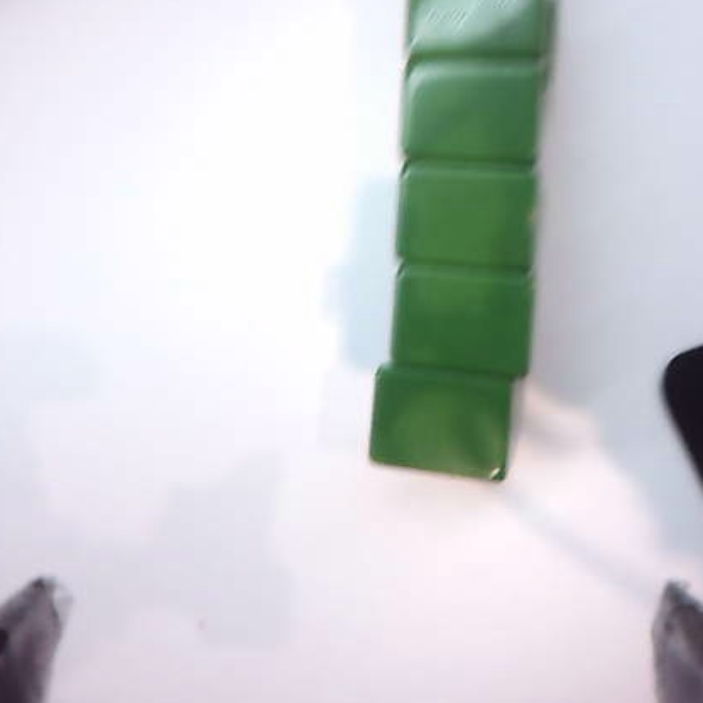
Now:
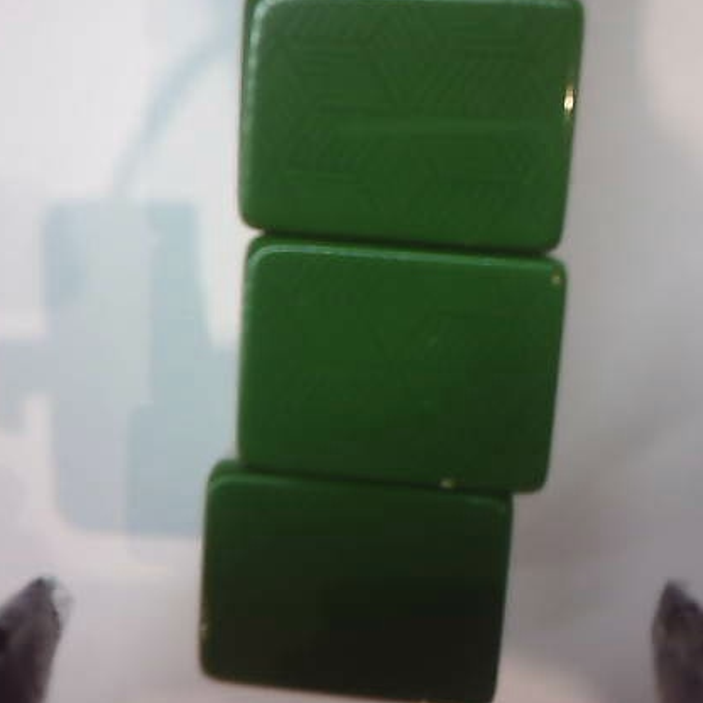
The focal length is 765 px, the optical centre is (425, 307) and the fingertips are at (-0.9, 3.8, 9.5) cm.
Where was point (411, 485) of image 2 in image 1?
[466, 371]
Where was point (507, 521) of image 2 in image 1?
[510, 389]
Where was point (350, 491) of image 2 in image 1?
[439, 374]
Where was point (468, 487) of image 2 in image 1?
[492, 372]
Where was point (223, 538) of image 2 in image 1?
[382, 398]
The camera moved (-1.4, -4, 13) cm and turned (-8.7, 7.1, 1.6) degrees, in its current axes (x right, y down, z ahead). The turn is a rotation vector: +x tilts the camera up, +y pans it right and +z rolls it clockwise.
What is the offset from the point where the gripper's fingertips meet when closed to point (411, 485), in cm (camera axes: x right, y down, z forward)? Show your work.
In image 1: (466, 371)
Lens distortion: small
Without the rotation = (466, 371) rotated by (8.7, -7.1, -1.6) degrees = (371, 255)
Parallax in y = 255 - 485 = -230 px
Pixels from centre = 255 - 307 = -52 px
Depth = (focal length * move down - pixels from centre * move ahead) / parallax = (765 * (-4) - (-52) * 13) / (-230) = (-3060 - (-676)) / (-230) = -2384 / (-230) = 10.4 cm
Right of the camera = (x - centre x) * depth / focal length = (411 - 425) * 10.4 / 765 = -0.2 cm
Down from the camera = (y - centre y) * depth / focal length = (485 - 307) * 10.4 / 765 = 2.4 cm
Offset = (right, down, depth) - fingertips = (-0.2, 2.4, 10.4) - (-0.9, 3.8, 9.5) = (0.7, -1.4, 0.9) cm
Would closing now pinch that exact spot? maybe
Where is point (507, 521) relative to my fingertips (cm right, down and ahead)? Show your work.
In image 1: (510, 389)
Lens distortion: small
Without the rotation = (510, 389) rotated by (8.7, -7.1, -1.6) degrees = (415, 271)
Parallax in y = 271 - 521 = -250 px
Pixels from centre = 271 - 307 = -36 px
Depth = (focal length * move down - pixels from centre * move ahead) / parallax = (765 * (-4) - (-36) * 13) / (-250) = (-3060 - (-468)) / (-250) = -2592 / (-250) = 10.4 cm
Right of the camera = (x - centre x) * depth / focal length = (507 - 425) * 10.4 / 765 = 1.1 cm
Down from the camera = (y - centre y) * depth / focal length = (521 - 307) * 10.4 / 765 = 2.9 cm
Offset = (right, down, depth) - fingertips = (1.1, 2.9, 10.4) - (-0.9, 3.8, 9.5) = (2.0, -0.9, 0.9) cm
Would closing now pinch that exact spot? maybe
